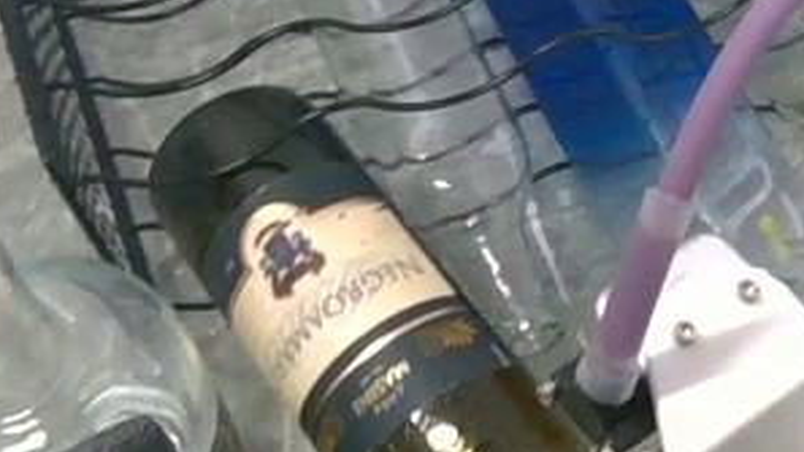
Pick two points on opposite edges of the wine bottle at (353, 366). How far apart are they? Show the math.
Physical span ≈ 7.0 cm
Endpoints: (292, 418), (455, 283)
Apparent span = sqrt((455 - 292)^2 + (418 - 283)^2) = 212 px
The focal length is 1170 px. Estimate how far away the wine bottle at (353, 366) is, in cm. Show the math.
Distance = focal length * physical span / apparent span = 1170 * 7.0 / 212 = 38.6 cm
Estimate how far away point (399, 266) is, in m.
0.397
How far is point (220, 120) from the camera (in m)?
0.434
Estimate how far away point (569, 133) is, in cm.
51.0
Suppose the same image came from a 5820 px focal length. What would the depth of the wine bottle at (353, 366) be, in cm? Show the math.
Distance = focal length * physical span / apparent span = 5820 * 7.0 / 212 = 192.2 cm
